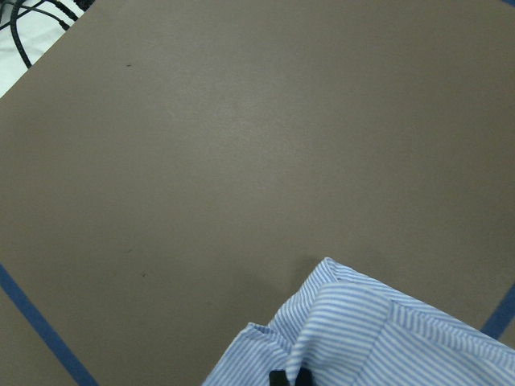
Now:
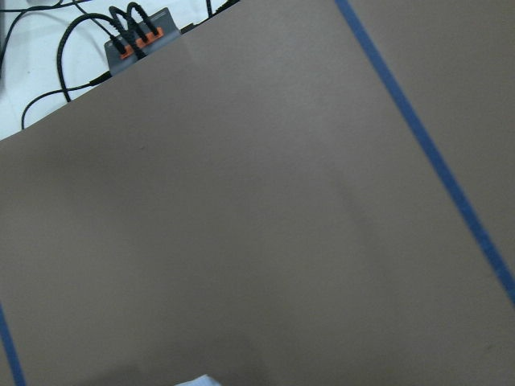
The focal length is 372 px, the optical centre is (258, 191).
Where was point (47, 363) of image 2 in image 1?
[95, 320]
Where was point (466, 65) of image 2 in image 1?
out of view
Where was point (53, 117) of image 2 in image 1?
[25, 79]
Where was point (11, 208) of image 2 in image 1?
[1, 181]
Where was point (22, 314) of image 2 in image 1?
[46, 281]
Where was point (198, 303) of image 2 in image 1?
[249, 171]
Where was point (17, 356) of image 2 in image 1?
[53, 332]
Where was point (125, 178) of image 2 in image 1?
[122, 97]
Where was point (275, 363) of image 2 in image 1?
[361, 187]
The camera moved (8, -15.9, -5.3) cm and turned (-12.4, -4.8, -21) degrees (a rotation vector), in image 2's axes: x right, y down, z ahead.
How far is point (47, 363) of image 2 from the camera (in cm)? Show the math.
In image 1: (95, 320)
Lens distortion: small
With the camera's turn undone = (95, 320) rotated by (12.4, 4.8, 21) degrees = (116, 178)
Disparity in y = 178 - 363 = -185 px
Pixels from centre = 178 - 191 = -13 px
Depth = (focal length · move down - pixels from centre · move ahead) / disparity = (372 · (-15.9) - (-13) · (-5.3)) / (-185) = (-5914.8 - 68.9) / (-185) = -5983.7 / (-185) = 32.3 cm
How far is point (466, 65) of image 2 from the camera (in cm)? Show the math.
In image 1: out of view, so can't triangulate
Depth ≈ 30.2 cm
